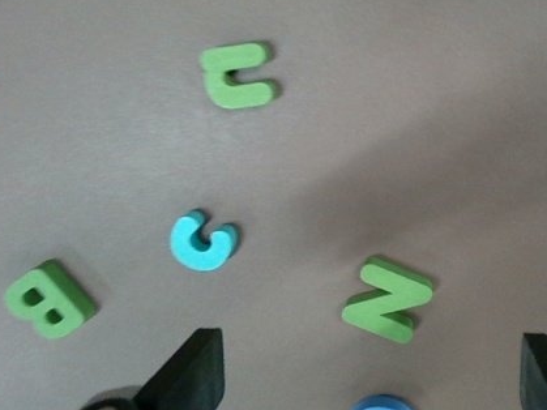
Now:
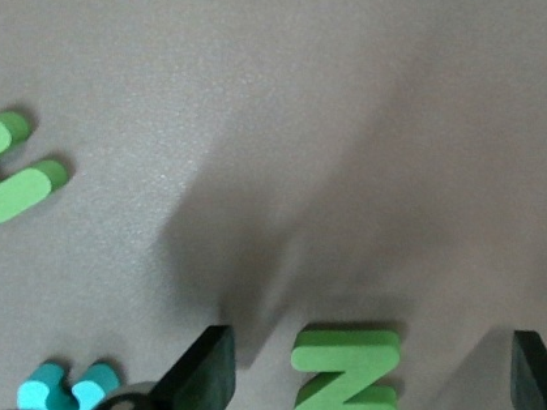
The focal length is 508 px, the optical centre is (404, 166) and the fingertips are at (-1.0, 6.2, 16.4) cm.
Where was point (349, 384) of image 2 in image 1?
[390, 303]
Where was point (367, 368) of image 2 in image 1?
[407, 297]
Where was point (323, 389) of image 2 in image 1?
[371, 300]
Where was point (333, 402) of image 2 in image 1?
[374, 311]
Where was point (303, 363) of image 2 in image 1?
[368, 277]
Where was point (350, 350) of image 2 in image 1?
[401, 280]
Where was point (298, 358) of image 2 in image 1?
[366, 272]
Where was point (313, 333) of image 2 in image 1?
[380, 260]
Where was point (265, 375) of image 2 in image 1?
[335, 277]
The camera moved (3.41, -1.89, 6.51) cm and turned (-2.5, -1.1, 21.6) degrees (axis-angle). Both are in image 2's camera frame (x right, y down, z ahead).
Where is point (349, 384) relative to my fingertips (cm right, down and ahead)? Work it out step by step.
Same point in image 1: (390, 303)
Lens distortion: small
Without the rotation = (390, 303) rotated by (2.5, 1.1, -21.6) degrees = (446, 274)
Parallax in y = 274 - 384 = -110 px
Pixels from centre = 274 - 166 = 108 px
Depth = (focal length * move down - pixels from centre * move ahead) / parallax = (508 * (-1.89) - 108 * 6.51) / (-110) = (-960.12 - 703.08) / (-110) = -1663.2 / (-110) = 15.1 cm
Right of the camera = (x - centre x) * depth / focal length = (349 - 404) * 15.1 / 508 = -1.6 cm
Down from the camera = (y - centre y) * depth / focal length = (384 - 166) * 15.1 / 508 = 6.5 cm
From the fingertips = (right, down, depth) - fingertips = (-1.6, 6.5, 15.1) - (-1.0, 6.2, 16.4) = (-0.6, 0.3, -1.3) cm
If I closed now, would that point be between the fingertips? yes
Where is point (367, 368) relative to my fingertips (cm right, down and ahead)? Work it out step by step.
Same point in image 1: (407, 297)
Lens distortion: small
Without the rotation = (407, 297) rotated by (2.5, 1.1, -21.6) degrees = (460, 262)
Parallax in y = 262 - 368 = -106 px
Pixels from centre = 262 - 166 = 96 px
Depth = (focal length * move down - pixels from centre * move ahead) / parallax = (508 * (-1.89) - 96 * 6.51) / (-106) = (-960.12 - 624.96) / (-106) = -1585.08 / (-106) = 15.0 cm
Right of the camera = (x - centre x) * depth / focal length = (367 - 404) * 15.0 / 508 = -1.1 cm
Down from the camera = (y - centre y) * depth / focal length = (368 - 166) * 15.0 / 508 = 6.0 cm
From the fingertips = (right, down, depth) - fingertips = (-1.1, 6.0, 15.0) - (-1.0, 6.2, 16.4) = (-0.1, -0.2, -1.4) cm
If I closed now, would that point be between the fingertips? yes
